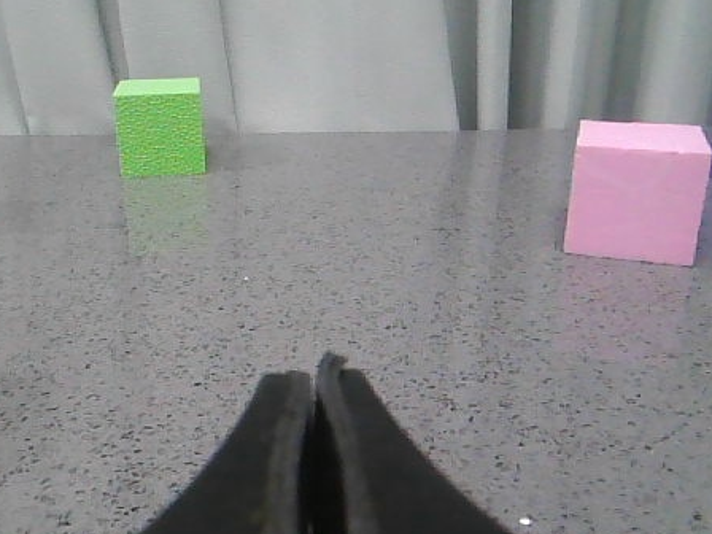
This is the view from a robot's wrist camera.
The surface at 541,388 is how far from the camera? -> 30.2 centimeters.
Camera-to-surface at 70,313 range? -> 35.6 centimeters.
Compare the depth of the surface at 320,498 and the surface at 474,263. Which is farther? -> The surface at 474,263.
